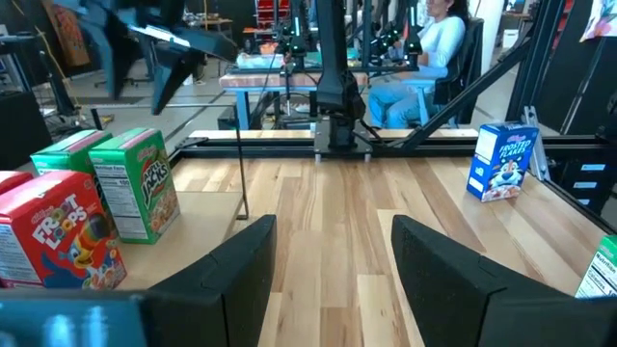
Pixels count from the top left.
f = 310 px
Operator: To bring the green box near column 129, row 158 over to the red box near column 59, row 246, does the robot need to move it down or up in the image?
Robot: Down
Operator: After a forward step of 30 cm, would the gripper's fingertips sit beyond the red box near column 59, row 246? Reply YES or NO.
Robot: YES
Operator: which direction should the gripper slide sideways so it gets farther from the green box near column 129, row 158?
Robot: Right
Operator: hey, is the red box near column 59, row 246 to the right of the gripper right now? Reply YES or NO.
Robot: NO
Operator: If the gripper travels 40 cm the way it's pointing, do its fingertips pass the point level with the green box near column 129, row 158? Reply YES or NO.
Robot: YES
